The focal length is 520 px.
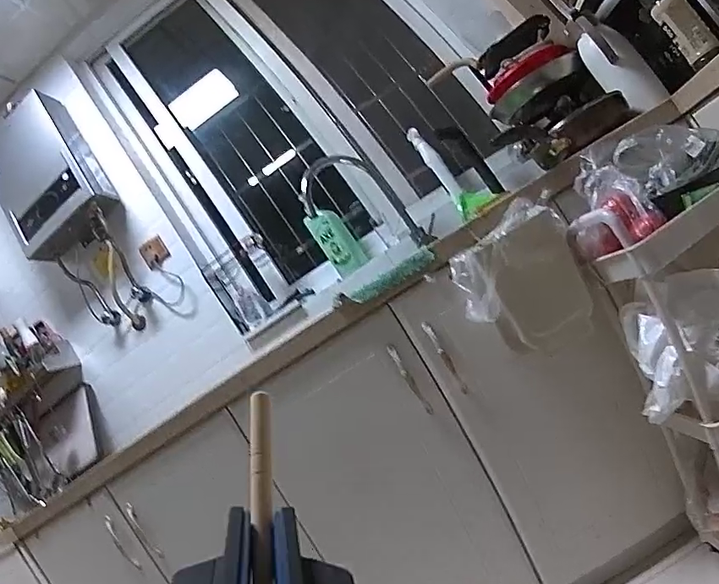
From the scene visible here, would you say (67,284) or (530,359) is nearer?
(530,359)

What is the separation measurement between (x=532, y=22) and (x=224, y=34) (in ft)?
3.833

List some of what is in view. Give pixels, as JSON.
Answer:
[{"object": "white cart", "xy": [715, 355]}]

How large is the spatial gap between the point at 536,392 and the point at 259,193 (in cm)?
119.3

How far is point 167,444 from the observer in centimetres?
98.9

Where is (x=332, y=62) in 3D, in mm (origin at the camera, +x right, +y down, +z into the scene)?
(-63, -844, 1773)

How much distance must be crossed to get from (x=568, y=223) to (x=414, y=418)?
1.483 ft

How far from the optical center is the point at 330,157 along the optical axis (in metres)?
1.587

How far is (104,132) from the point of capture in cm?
164.8

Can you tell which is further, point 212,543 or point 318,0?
point 318,0

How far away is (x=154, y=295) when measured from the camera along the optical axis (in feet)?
5.247

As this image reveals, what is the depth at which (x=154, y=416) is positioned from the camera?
5.107 feet

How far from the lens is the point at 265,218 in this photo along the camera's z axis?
5.683 ft

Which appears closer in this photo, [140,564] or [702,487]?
[702,487]

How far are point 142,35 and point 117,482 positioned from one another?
174.0 centimetres

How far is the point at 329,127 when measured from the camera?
1.743 m

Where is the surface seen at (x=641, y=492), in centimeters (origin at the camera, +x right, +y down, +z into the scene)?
(56.8, 34.7, 85.5)

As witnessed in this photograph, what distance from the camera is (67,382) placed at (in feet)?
5.086
